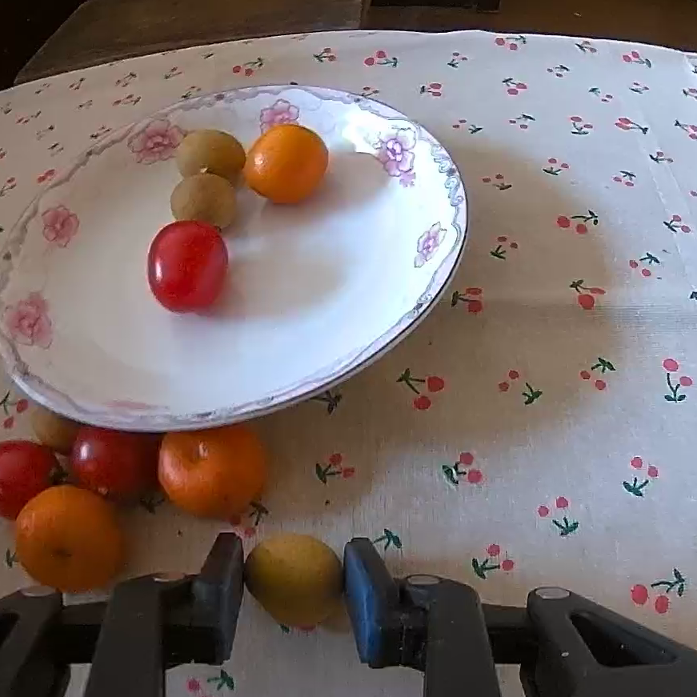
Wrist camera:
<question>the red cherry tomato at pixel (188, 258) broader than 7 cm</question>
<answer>no</answer>
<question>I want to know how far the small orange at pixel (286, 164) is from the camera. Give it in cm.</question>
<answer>Depth: 22.5 cm.</answer>
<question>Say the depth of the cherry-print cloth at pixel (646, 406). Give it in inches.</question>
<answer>Its depth is about 7.0 in.</answer>
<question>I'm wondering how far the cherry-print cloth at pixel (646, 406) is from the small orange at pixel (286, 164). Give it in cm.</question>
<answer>Around 16.4 cm.</answer>
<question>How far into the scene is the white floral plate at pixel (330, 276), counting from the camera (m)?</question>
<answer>That's 0.220 m.</answer>
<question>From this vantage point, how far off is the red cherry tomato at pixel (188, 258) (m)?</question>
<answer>0.205 m or so.</answer>
